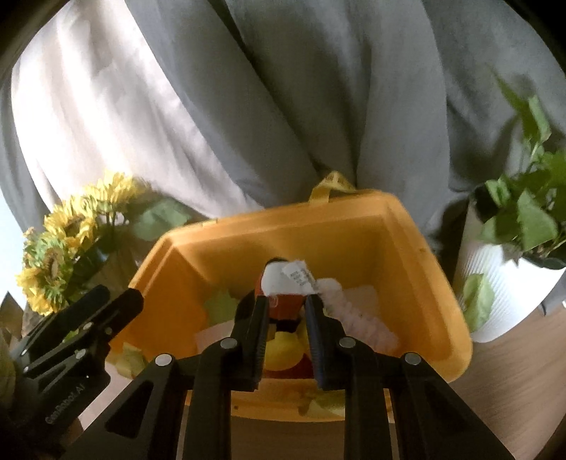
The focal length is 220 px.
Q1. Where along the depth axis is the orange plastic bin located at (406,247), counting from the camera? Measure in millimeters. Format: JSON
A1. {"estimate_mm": 155}

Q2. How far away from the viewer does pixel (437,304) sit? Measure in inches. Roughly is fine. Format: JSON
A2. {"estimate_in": 4}

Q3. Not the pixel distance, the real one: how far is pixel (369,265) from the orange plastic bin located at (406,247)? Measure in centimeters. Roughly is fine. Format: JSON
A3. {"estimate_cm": 10}

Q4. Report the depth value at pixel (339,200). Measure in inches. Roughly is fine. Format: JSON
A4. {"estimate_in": 9}

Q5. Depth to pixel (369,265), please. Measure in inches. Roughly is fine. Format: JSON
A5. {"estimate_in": 10}

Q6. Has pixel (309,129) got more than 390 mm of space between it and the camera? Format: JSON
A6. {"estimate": false}

